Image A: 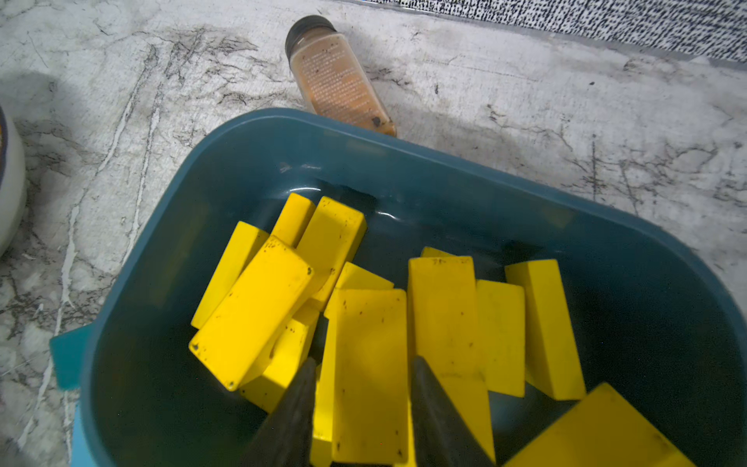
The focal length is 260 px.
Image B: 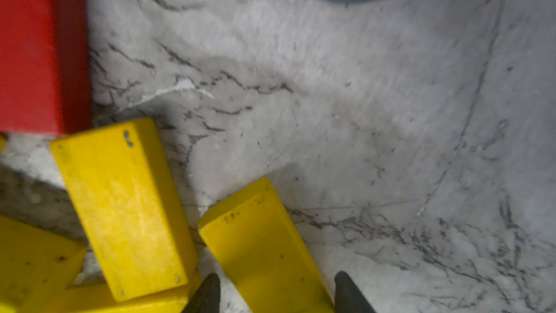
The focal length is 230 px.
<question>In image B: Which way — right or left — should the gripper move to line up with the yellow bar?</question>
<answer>left</answer>
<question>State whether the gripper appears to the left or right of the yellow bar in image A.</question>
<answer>right</answer>
